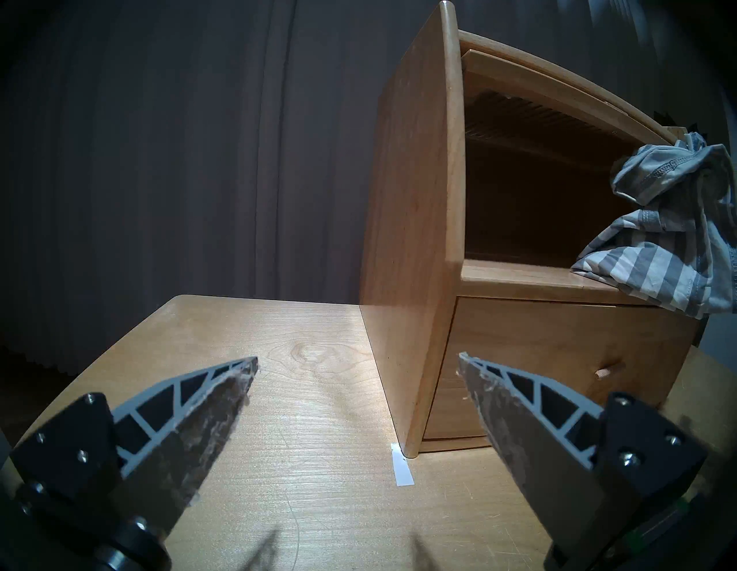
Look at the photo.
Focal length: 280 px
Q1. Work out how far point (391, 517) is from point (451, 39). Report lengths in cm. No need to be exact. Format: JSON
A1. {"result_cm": 37}

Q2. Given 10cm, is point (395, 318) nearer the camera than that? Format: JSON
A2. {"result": false}

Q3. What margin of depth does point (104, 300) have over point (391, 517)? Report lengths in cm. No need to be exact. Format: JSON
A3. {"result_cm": 79}

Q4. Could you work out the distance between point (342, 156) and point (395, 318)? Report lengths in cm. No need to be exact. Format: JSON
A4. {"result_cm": 81}

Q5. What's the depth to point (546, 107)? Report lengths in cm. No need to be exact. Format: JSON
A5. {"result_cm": 22}

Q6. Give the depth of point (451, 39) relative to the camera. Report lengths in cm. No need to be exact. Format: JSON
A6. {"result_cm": 19}

